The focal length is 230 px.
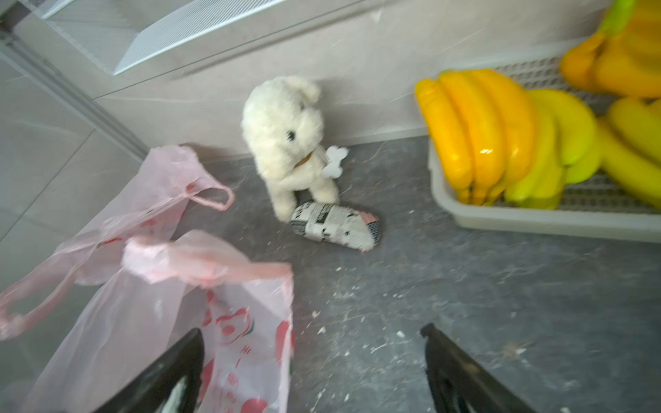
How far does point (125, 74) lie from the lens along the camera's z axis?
522mm

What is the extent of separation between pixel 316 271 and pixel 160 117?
0.568 meters

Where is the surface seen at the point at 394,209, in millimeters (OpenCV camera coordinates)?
(132, 5, 400)

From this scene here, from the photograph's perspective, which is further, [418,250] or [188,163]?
[188,163]

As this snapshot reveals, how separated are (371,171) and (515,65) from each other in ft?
0.870

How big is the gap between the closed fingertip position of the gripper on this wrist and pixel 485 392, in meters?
0.055

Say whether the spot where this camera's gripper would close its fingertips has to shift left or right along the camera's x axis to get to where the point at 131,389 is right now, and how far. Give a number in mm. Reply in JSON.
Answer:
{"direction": "left", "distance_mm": 52}

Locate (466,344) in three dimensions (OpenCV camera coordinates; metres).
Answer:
(0.181, 0.156, 0.282)

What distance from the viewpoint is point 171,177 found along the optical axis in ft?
1.839

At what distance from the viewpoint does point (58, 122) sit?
57.4 centimetres

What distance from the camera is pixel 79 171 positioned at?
2.001ft

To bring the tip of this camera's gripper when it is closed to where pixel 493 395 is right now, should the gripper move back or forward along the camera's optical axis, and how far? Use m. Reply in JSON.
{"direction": "back", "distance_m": 0.035}

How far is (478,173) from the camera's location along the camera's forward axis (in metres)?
0.270

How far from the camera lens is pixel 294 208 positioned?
0.450 metres

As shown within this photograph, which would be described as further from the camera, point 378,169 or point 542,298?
point 378,169

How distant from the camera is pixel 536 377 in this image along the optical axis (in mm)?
250

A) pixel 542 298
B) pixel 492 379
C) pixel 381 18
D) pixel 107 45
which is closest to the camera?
pixel 492 379

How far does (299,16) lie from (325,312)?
1.425 ft

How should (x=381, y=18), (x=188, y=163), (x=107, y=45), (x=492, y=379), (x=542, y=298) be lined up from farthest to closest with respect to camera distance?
(x=188, y=163) > (x=107, y=45) > (x=381, y=18) > (x=542, y=298) > (x=492, y=379)

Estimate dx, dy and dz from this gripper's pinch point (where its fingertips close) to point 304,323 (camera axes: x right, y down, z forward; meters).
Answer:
(-0.023, 0.118, 0.263)

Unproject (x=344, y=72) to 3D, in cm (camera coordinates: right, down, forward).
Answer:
(4.7, -22.7, 41.9)

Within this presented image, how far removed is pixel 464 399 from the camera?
0.072 metres

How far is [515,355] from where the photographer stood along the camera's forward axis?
0.862 ft

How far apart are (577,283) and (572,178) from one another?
0.117 m

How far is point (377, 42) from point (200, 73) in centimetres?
35.9

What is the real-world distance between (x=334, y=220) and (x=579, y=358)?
315 mm

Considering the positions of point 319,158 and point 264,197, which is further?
point 264,197
